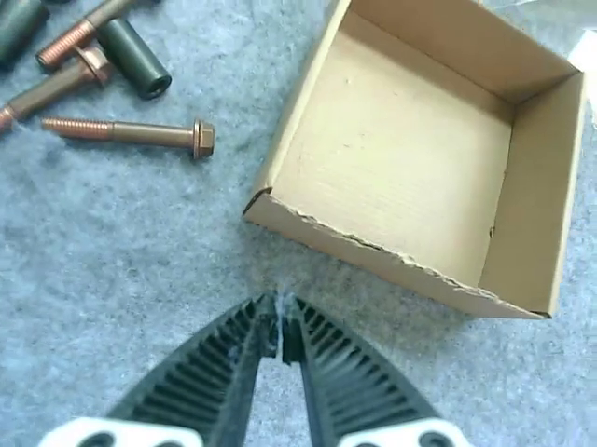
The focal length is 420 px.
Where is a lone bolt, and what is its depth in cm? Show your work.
Pixel: (131, 132)
Edges: (60, 136), (213, 140)
Size in pixels = sqrt((213 - 60)**2 + (140 - 136)**2) = 153 px
Actual size ~ 6.8 cm
Distance from the camera = focal length * actual size / size in pixels = 420 * 6.8 / 153 = 18.7 cm
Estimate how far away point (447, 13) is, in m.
0.239
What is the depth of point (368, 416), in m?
0.082
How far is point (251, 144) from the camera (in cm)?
22.2
